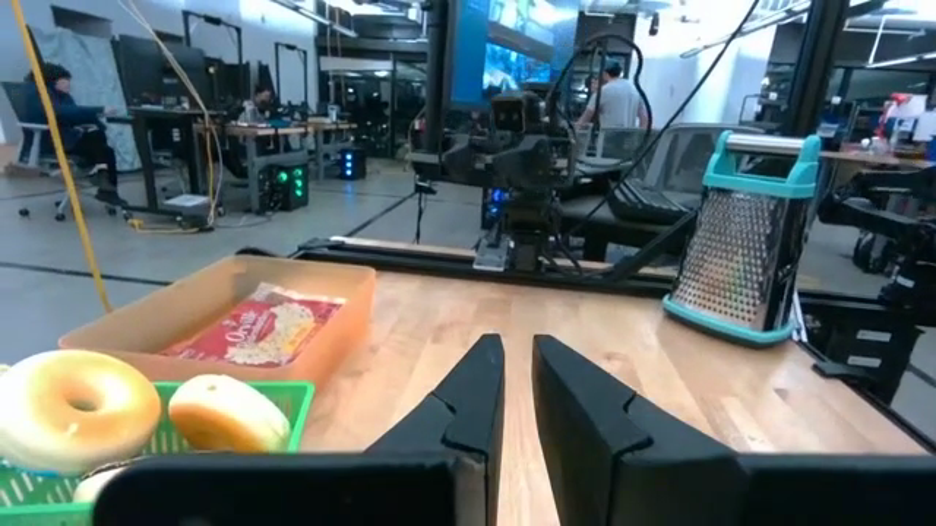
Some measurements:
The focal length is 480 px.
the red popcorn packet left-right relation to gripper	left
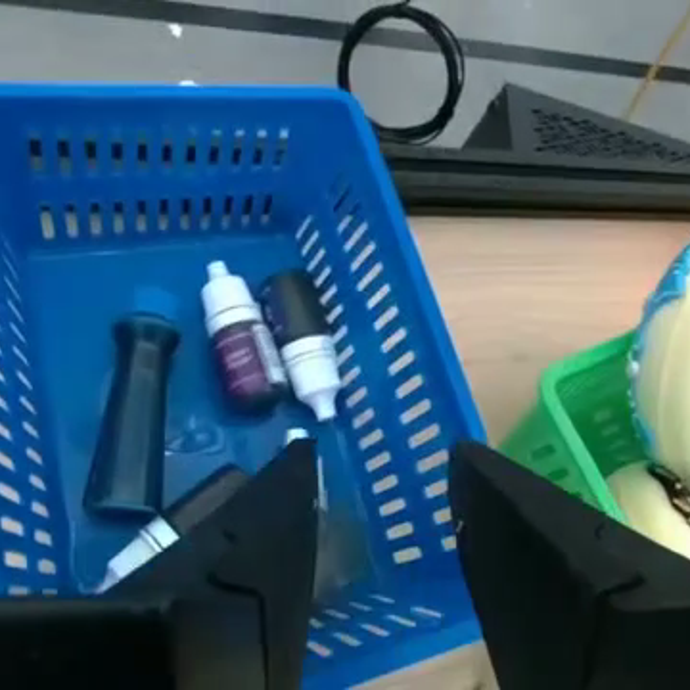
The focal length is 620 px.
the green basket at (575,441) left-right relation to gripper	right
